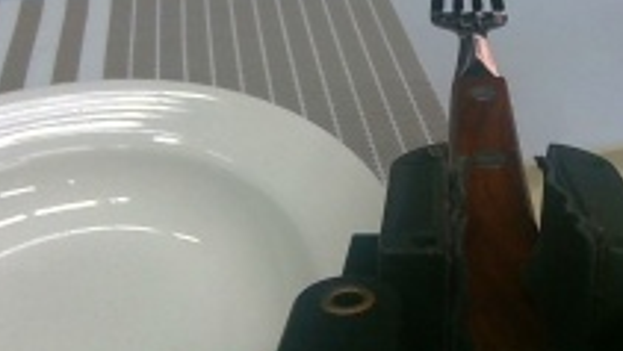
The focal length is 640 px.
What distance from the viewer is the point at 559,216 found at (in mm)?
82

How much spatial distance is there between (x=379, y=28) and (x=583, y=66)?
0.361 ft

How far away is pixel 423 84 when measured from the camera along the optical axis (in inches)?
12.14

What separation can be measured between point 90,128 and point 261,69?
0.10m

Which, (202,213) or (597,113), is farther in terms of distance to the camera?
(597,113)

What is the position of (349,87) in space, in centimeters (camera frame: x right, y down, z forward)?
(1.9, -4.2, 31.0)

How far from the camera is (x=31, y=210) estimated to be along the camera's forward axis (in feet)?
0.80

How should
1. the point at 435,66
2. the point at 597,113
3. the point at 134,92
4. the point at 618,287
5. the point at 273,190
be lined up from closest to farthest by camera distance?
1. the point at 618,287
2. the point at 273,190
3. the point at 134,92
4. the point at 597,113
5. the point at 435,66

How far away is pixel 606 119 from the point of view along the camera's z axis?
282 mm

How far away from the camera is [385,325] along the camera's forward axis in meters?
0.07

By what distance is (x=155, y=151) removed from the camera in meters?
0.25

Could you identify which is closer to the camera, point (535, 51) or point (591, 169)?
point (591, 169)

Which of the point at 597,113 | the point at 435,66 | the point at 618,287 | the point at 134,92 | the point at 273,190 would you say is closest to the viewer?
the point at 618,287

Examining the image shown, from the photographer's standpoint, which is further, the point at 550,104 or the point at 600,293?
the point at 550,104

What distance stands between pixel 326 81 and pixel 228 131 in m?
0.09

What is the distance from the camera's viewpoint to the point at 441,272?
3.02 inches

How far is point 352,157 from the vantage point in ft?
0.73

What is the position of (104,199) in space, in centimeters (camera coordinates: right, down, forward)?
(-7.1, 0.8, 24.6)

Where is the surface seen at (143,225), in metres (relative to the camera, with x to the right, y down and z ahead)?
(-0.057, 0.018, 0.241)

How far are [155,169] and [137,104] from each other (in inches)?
1.09

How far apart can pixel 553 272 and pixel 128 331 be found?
0.16 meters

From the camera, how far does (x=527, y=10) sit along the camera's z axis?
35.2 centimetres

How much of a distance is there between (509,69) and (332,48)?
3.59 inches
